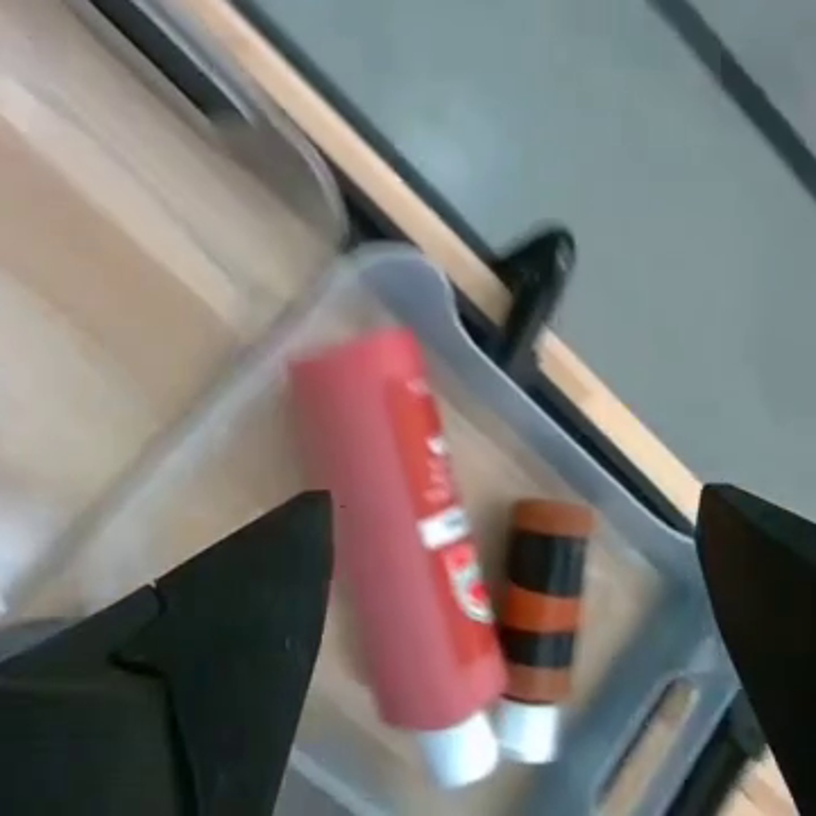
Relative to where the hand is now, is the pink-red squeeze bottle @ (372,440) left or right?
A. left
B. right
A. left
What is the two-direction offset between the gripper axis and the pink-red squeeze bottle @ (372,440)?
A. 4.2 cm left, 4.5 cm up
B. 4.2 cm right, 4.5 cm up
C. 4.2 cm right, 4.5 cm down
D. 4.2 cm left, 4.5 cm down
D. 4.2 cm left, 4.5 cm down
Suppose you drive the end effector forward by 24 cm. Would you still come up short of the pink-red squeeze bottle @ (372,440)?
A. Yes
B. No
B. No
